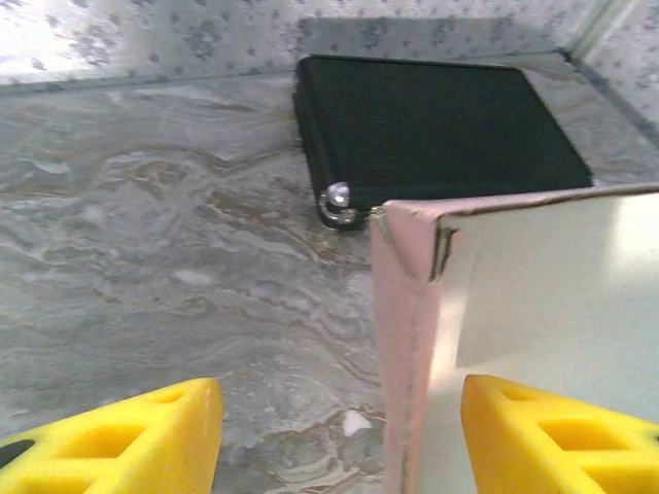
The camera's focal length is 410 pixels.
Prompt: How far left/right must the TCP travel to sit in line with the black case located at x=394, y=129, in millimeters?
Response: Right: 55 millimeters

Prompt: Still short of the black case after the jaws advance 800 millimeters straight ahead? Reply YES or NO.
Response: NO

